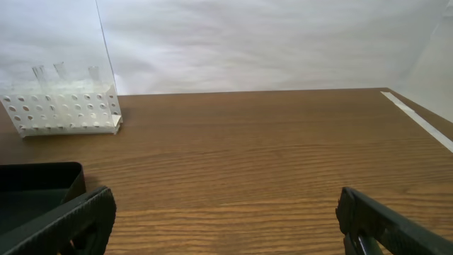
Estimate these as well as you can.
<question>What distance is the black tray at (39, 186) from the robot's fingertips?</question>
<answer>34.6cm</answer>
